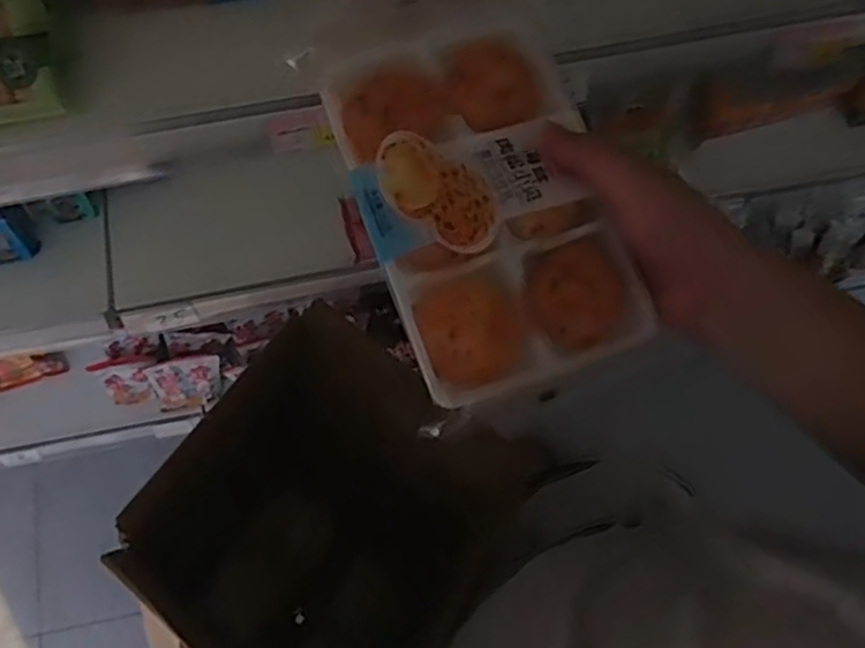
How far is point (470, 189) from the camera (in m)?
0.384
